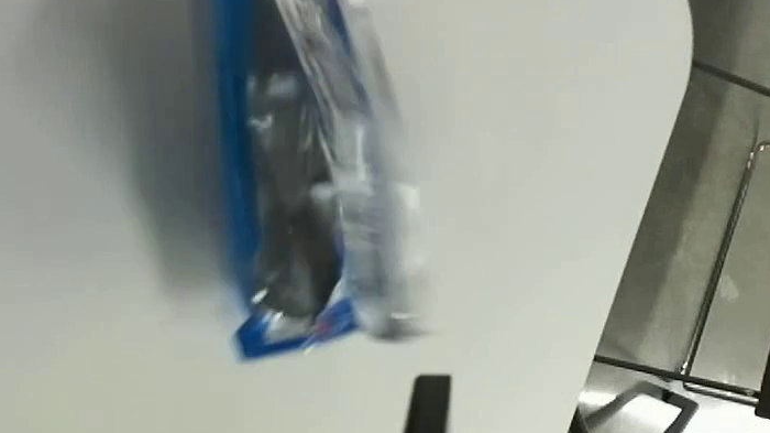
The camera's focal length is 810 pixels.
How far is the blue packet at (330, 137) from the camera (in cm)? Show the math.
Physical size ~ 5.5 cm
Opposite edges: (222, 147), (399, 132)
Apparent size = sqrt((399 - 222)**2 + (147 - 132)**2) = 178 px
Distance from the camera = focal length * physical size / apparent size = 810 * 5.5 / 178 = 25.0 cm
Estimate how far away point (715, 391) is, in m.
1.83
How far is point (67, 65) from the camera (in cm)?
21.2
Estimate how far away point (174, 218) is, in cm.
24.2
